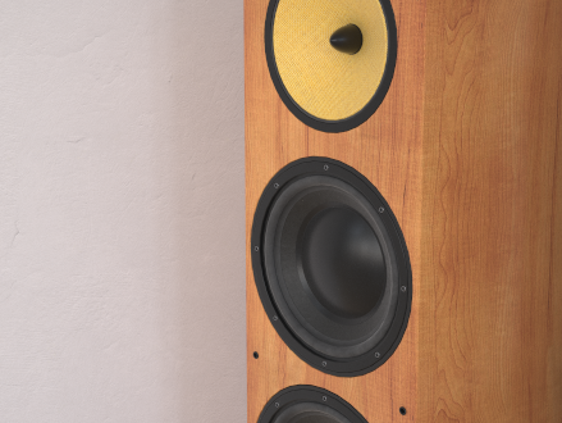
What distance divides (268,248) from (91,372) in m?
0.38

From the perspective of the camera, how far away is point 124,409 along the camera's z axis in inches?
58.0

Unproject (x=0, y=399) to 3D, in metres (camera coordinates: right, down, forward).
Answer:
(-0.35, 0.23, 1.39)

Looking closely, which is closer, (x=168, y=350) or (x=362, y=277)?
(x=362, y=277)

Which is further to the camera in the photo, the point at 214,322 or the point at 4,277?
the point at 214,322

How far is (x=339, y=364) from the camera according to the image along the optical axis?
1132mm

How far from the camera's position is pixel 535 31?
106 centimetres

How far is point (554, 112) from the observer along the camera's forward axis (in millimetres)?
1098

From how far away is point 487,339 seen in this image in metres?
1.09

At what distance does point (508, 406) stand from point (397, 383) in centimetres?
13

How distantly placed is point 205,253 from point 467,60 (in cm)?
57

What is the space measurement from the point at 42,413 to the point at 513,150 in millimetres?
695

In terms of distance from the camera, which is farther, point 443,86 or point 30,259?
point 30,259

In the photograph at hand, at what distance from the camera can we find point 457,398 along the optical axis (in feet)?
3.56

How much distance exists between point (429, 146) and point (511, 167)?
10 centimetres

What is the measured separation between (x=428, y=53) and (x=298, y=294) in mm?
312

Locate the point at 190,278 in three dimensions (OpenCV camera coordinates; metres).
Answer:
(-0.12, 0.09, 1.48)

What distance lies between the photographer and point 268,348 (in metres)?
1.21

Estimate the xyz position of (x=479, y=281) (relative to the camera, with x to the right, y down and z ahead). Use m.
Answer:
(0.18, 0.06, 1.07)

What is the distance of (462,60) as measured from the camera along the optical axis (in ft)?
3.33

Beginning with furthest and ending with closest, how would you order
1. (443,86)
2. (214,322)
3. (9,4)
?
1. (214,322)
2. (9,4)
3. (443,86)

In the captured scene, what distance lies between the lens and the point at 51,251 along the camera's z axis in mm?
1381

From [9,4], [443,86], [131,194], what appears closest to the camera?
[443,86]
